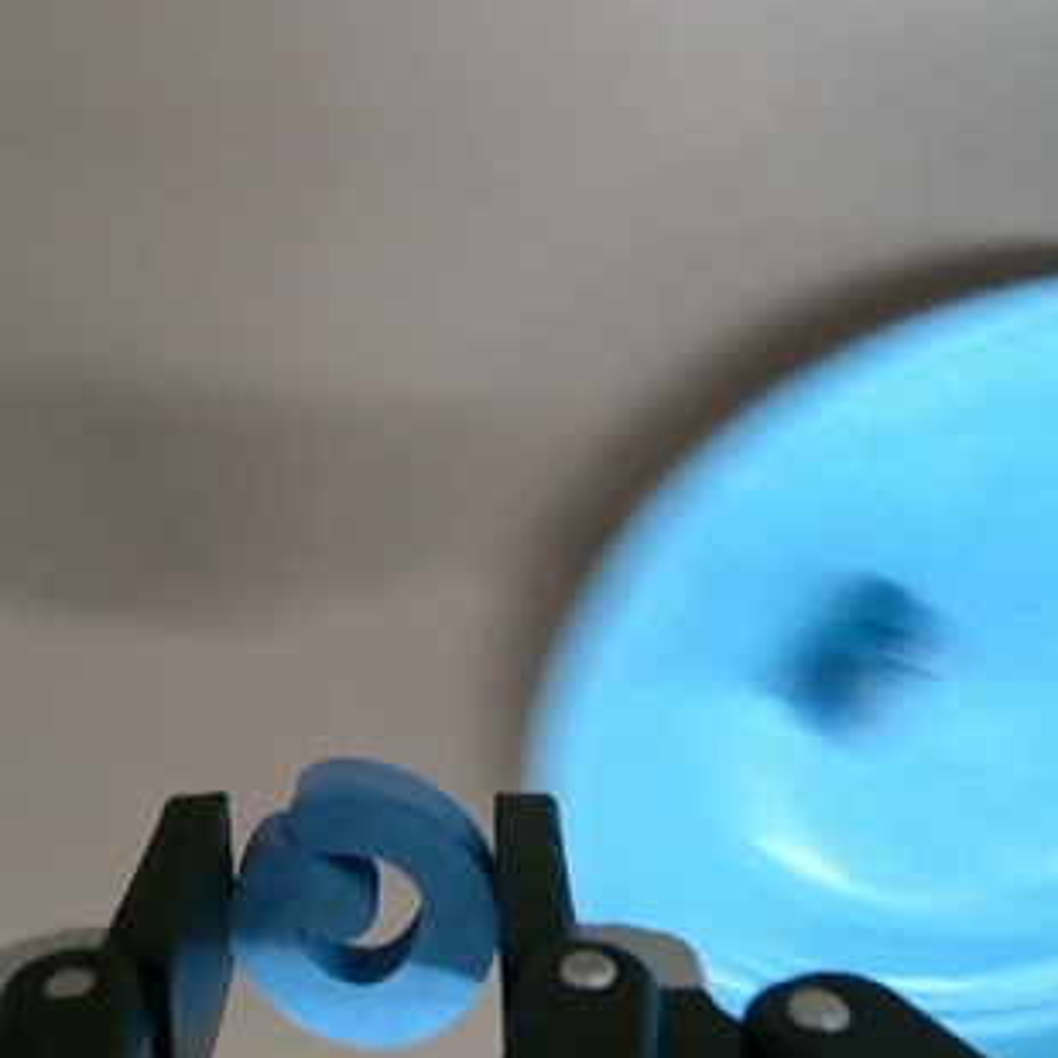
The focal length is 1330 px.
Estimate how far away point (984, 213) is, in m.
0.231
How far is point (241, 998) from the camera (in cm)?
29.0
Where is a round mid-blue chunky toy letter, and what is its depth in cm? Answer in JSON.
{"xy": [364, 912], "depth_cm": 14.8}
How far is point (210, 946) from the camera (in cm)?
14.2
